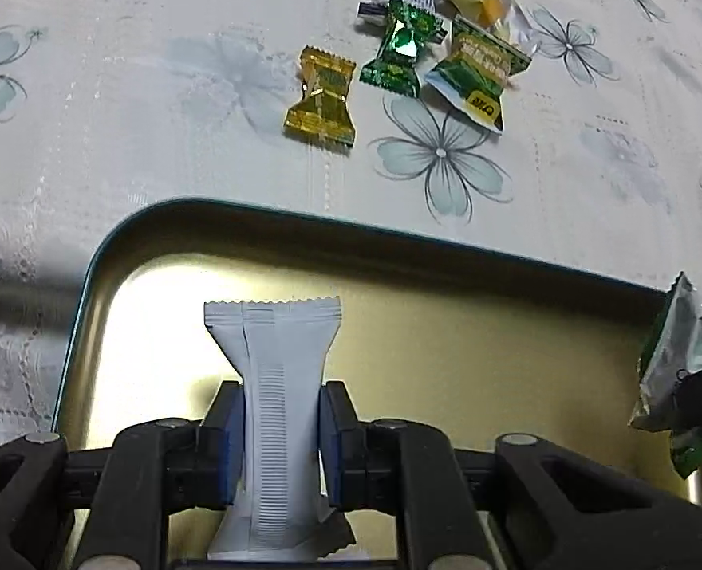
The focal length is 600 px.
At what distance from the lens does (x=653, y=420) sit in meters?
0.209

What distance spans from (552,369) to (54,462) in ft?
0.773

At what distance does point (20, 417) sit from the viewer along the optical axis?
24.7 centimetres

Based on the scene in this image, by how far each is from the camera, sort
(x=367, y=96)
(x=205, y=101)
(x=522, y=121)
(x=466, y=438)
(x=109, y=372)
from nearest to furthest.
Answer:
(x=109, y=372) → (x=466, y=438) → (x=205, y=101) → (x=367, y=96) → (x=522, y=121)

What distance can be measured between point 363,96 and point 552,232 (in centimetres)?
12.7

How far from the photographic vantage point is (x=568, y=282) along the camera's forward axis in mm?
263

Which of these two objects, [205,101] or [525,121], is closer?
[205,101]

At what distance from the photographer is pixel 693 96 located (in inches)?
17.63

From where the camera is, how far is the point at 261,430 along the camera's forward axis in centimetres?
13.9

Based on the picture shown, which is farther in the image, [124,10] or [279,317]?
[124,10]

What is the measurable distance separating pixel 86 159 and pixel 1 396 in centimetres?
12.3

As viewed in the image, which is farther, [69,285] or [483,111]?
[483,111]

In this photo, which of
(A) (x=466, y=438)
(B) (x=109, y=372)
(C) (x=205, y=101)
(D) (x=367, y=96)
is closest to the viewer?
(B) (x=109, y=372)

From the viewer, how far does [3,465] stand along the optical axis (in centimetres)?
8.2

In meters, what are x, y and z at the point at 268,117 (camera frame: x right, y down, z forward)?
(-0.040, -0.082, 0.283)

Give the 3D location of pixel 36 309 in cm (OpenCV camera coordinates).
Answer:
(-13.8, 1.2, 23.7)

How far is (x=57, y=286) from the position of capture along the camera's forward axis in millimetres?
223

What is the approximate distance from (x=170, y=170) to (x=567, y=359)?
8.16 inches

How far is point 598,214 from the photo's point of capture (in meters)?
0.336

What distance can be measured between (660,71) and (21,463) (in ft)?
1.729

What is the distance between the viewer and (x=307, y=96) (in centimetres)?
27.9

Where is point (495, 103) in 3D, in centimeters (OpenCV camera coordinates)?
(8.4, -10.2, 32.0)

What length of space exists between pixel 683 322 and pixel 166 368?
0.639 feet
